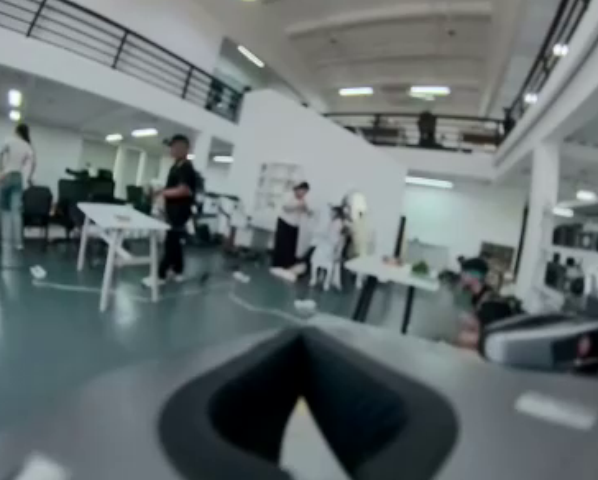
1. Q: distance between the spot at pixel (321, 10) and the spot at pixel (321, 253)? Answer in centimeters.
604.2 cm
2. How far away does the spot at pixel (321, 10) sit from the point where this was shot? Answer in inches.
182.5 in
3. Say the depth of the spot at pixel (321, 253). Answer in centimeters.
334.4 cm
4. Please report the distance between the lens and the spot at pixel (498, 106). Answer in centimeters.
519.5 cm
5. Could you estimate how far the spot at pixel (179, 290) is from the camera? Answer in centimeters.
244.6 cm
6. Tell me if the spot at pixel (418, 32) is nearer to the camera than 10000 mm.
yep
